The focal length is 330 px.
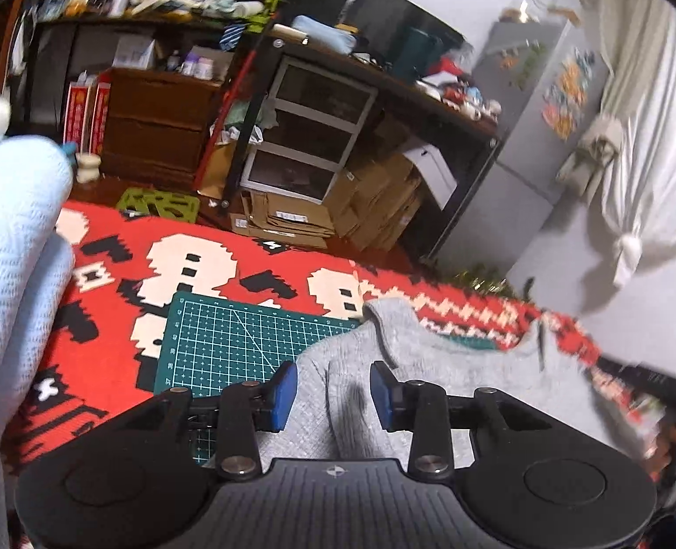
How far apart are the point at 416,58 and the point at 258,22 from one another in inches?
24.05

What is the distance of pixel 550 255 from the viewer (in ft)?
4.810

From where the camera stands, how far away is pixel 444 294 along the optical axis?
1.159ft

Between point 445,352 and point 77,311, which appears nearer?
point 77,311

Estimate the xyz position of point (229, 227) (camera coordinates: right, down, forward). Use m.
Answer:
(-0.407, -0.181, 1.178)

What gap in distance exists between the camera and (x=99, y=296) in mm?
167

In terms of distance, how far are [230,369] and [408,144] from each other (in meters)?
1.396

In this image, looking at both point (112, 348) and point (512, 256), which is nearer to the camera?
point (112, 348)

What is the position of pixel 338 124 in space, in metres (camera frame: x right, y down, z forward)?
(0.004, -0.709, 1.431)

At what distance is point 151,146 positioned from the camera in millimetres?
1124

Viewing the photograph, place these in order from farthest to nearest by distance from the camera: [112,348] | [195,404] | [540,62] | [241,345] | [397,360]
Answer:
[540,62] → [397,360] → [241,345] → [112,348] → [195,404]

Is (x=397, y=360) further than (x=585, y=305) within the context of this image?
No

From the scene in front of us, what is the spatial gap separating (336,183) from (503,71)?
3.414 feet

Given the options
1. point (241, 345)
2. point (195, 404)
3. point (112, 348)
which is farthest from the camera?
point (241, 345)

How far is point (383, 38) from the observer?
1.268 m

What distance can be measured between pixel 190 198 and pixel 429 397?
1.249 m

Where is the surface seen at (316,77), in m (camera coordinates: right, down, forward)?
(-0.096, -0.888, 1.279)

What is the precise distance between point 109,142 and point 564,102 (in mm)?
1988

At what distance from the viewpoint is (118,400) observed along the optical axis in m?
0.126

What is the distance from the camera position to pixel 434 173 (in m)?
1.303

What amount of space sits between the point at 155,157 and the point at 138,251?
3.999 ft

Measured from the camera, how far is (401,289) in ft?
1.065

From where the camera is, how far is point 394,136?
4.573 ft
